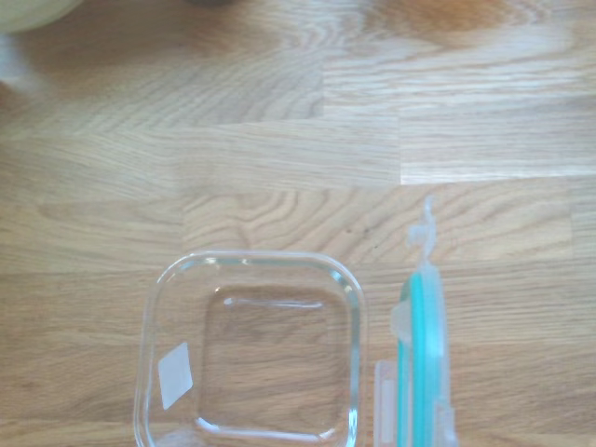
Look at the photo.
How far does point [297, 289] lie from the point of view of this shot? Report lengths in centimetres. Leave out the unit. 36
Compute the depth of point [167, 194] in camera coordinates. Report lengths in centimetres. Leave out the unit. 39
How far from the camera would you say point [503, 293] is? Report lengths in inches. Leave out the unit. 13
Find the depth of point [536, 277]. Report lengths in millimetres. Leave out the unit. 337
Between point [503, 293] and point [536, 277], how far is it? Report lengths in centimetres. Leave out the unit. 2
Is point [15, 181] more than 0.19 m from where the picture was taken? yep
